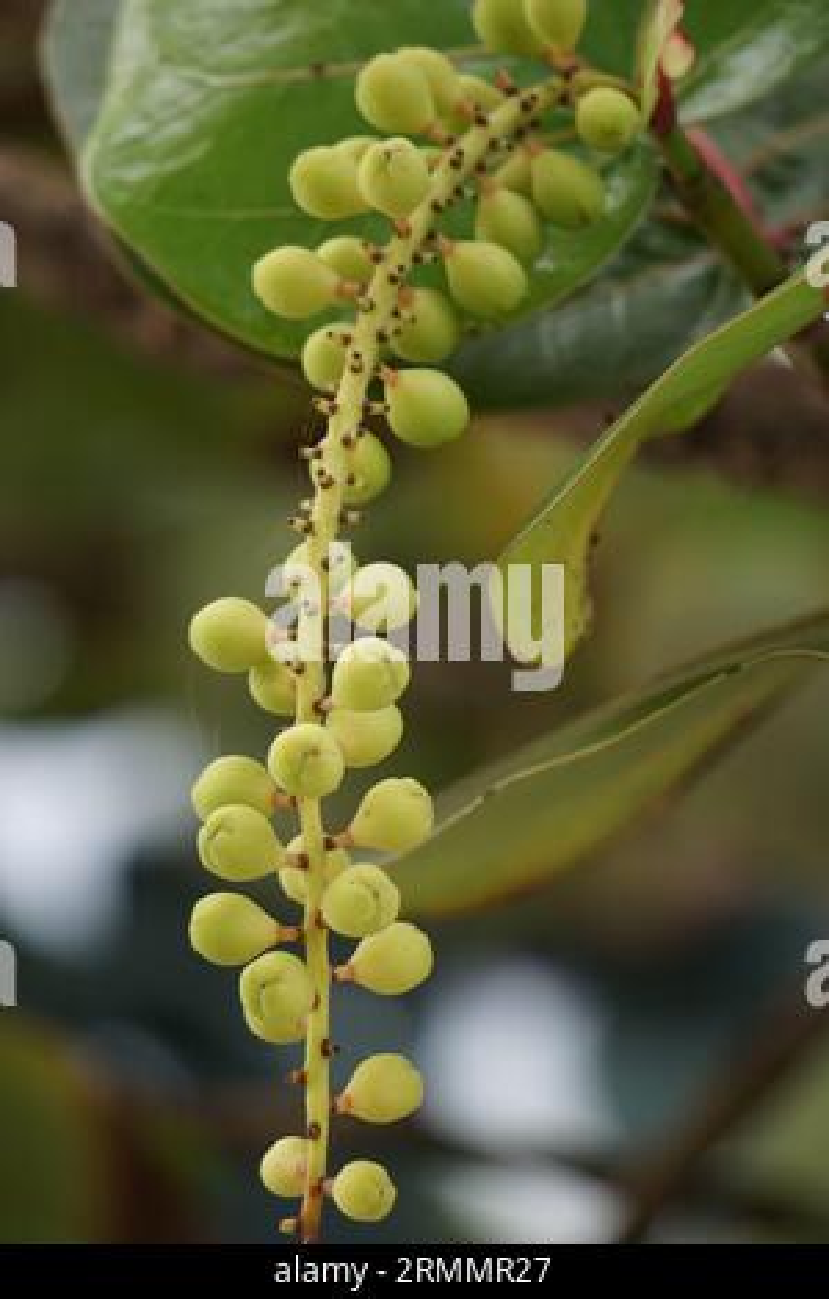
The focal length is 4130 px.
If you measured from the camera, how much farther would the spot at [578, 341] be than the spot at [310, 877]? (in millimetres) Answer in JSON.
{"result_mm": 175}

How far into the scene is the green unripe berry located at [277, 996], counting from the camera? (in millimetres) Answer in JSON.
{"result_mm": 634}

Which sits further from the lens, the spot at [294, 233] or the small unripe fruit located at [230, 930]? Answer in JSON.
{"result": "spot at [294, 233]"}

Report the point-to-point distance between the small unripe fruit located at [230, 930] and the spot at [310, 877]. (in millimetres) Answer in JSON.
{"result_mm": 18}

